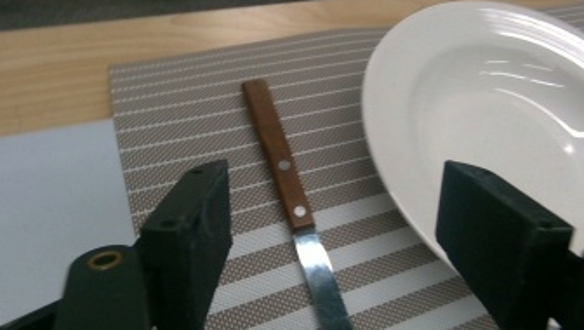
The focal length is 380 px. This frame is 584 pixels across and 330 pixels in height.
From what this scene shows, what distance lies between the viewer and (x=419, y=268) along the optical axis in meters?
0.20

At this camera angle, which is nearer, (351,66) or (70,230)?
(70,230)

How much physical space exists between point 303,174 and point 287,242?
42mm

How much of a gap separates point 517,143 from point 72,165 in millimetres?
267

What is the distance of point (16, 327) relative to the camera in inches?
2.60

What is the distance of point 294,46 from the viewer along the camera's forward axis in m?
0.28

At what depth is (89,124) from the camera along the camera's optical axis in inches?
8.41

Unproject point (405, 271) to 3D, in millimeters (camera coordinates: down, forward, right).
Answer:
(57, 197, 60)

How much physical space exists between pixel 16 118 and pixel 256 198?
15.7 centimetres

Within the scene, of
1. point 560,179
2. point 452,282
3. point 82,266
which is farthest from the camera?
point 560,179

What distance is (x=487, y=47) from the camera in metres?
0.26

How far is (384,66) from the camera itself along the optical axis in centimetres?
22.1

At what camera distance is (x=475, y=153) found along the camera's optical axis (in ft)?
0.77

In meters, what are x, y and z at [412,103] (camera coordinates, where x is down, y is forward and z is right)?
(-0.037, 0.226, 0.072)

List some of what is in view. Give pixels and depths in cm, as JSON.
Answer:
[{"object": "wooden strip", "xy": [18, 70], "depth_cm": 24.8}, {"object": "placemat", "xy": [181, 105], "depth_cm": 22.9}, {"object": "brown wooden handle", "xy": [277, 158], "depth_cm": 20.9}]

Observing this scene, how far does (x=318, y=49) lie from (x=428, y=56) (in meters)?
0.08

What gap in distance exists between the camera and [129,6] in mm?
1143

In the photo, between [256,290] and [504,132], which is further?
[504,132]
